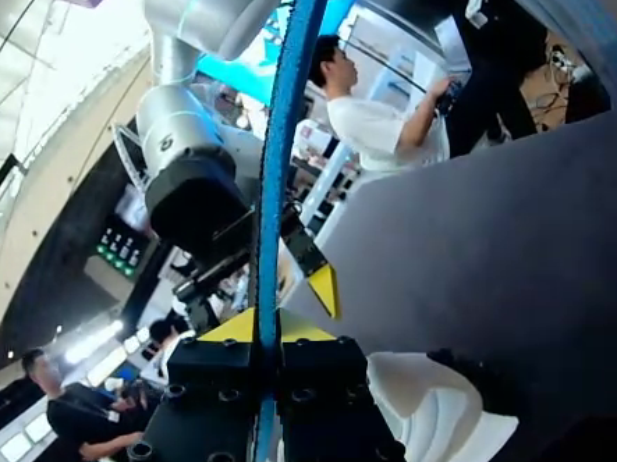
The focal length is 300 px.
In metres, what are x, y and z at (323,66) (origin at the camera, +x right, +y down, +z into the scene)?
(0.083, -0.692, 1.109)

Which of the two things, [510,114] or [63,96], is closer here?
[510,114]

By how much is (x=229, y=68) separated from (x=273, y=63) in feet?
0.88

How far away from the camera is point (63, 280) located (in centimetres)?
489.4

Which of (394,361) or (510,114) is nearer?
(394,361)

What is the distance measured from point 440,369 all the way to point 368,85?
2.86m

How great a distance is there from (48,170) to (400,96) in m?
6.44

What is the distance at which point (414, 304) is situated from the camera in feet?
1.19

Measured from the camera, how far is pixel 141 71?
4578 millimetres

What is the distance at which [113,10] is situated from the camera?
3.42m

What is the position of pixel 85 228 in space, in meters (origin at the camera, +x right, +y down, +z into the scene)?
(-4.881, 0.092, 5.174)

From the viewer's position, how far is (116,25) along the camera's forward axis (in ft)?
12.22

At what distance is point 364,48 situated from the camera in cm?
276.3

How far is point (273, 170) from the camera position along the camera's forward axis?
74 mm

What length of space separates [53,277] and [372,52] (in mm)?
7417

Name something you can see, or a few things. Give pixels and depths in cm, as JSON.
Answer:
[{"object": "shoe", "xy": [438, 415], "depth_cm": 13.3}, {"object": "insole", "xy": [277, 135], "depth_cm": 7.1}]

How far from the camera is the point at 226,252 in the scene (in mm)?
252
